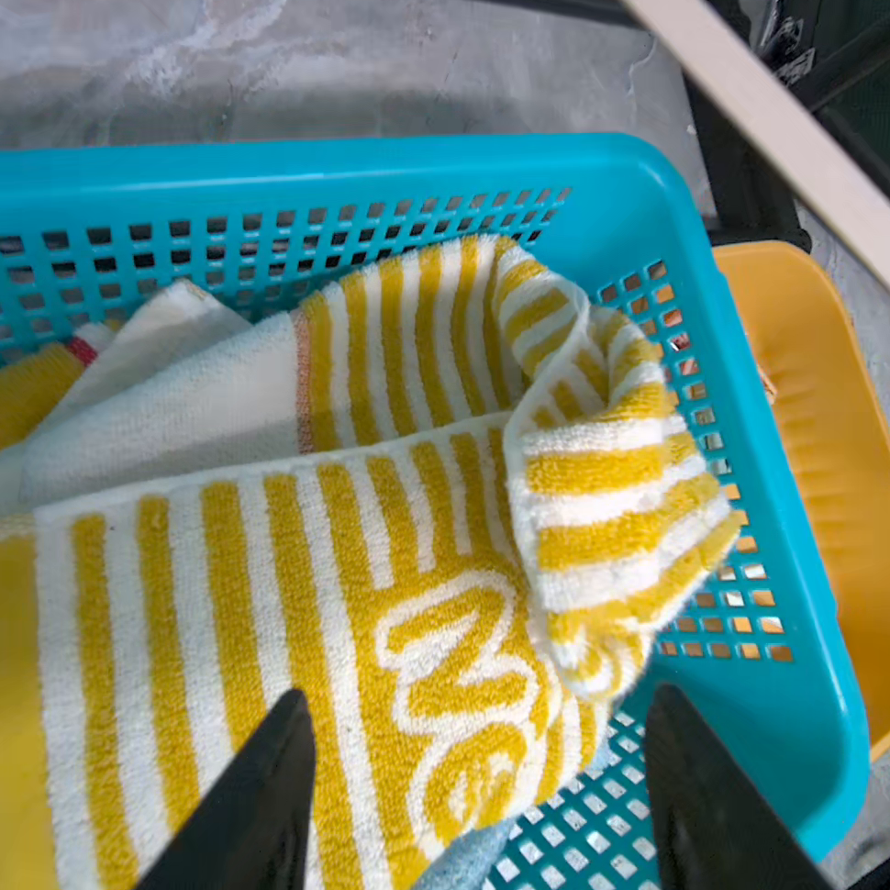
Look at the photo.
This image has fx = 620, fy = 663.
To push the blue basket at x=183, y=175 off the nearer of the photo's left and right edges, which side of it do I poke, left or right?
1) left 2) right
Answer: 2
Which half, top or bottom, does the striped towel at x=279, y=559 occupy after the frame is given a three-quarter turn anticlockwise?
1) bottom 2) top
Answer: 2
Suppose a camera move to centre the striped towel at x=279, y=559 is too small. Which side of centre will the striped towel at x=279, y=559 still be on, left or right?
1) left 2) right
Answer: 1
